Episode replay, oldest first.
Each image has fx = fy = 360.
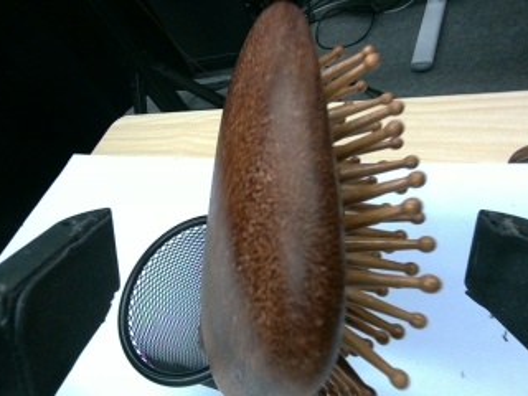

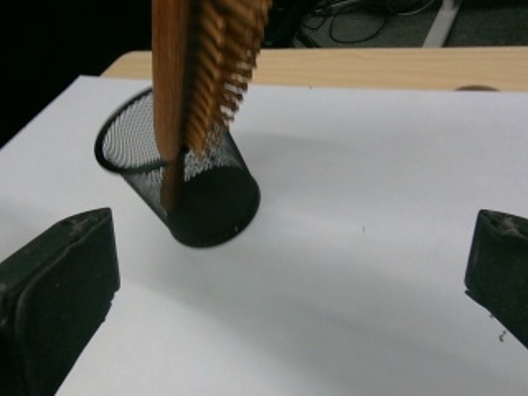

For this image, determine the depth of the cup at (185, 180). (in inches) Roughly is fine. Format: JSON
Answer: {"result_in": 9}
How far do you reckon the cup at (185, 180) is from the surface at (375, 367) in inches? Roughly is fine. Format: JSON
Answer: {"result_in": 6}
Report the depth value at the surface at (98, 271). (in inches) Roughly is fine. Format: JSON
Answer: {"result_in": 3}
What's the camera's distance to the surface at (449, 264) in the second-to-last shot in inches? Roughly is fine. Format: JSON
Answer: {"result_in": 9}
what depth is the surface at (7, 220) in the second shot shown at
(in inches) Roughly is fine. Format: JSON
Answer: {"result_in": 15}
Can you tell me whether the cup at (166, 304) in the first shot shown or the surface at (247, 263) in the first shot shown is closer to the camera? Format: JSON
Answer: {"result": "surface at (247, 263) in the first shot shown"}
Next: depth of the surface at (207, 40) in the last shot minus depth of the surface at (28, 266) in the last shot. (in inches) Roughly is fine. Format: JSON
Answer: {"result_in": 3}
